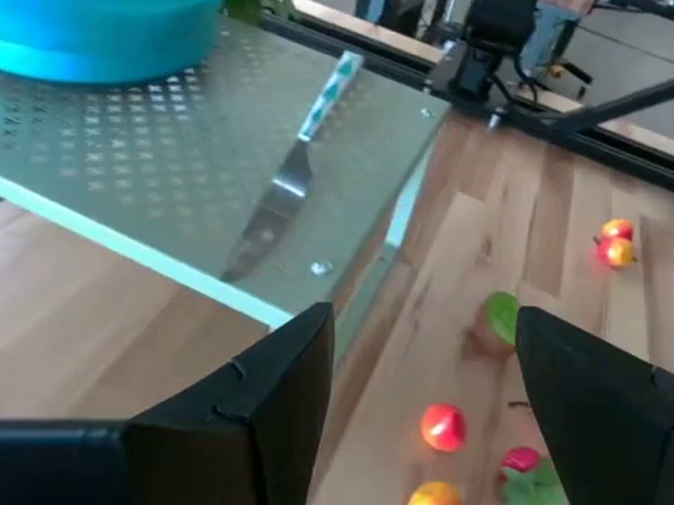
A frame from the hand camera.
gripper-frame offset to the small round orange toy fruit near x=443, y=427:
right by 3.0 centimetres; down by 15.9 centimetres; forward by 15.1 centimetres
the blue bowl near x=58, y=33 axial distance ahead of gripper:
14.4 centimetres
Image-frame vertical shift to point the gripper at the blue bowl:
up
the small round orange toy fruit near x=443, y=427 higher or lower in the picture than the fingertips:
lower
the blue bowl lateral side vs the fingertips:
left
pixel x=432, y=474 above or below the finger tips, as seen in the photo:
below
